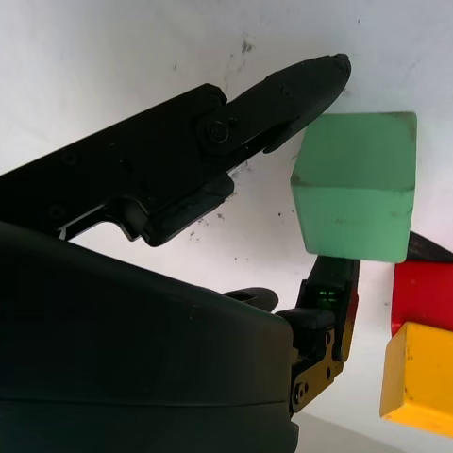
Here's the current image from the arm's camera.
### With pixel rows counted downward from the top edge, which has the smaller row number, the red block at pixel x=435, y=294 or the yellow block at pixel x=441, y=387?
the red block

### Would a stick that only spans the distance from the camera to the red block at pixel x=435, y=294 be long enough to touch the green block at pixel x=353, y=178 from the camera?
yes

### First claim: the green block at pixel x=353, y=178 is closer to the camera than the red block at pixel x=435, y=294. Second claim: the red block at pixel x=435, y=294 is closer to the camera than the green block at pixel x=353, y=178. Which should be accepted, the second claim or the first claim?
the first claim

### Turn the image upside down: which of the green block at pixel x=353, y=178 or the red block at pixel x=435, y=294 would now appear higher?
the red block

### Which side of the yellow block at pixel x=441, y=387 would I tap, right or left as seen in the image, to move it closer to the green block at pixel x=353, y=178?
right

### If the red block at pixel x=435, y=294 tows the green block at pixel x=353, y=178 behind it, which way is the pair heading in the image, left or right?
right

